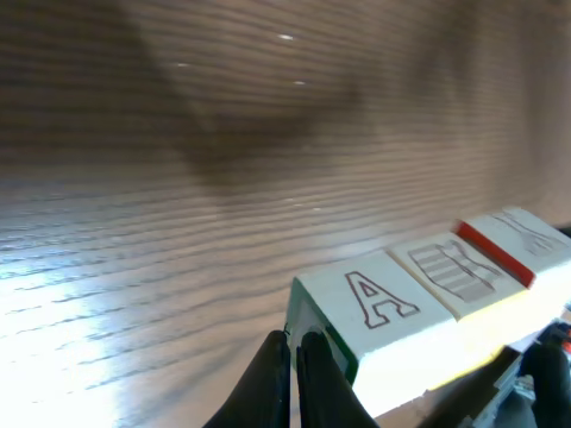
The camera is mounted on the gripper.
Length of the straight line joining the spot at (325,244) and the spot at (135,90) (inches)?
4.5 inches
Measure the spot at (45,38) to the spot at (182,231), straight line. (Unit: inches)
2.7 inches
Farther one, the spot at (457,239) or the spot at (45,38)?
the spot at (457,239)
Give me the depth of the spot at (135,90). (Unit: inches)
4.6 inches
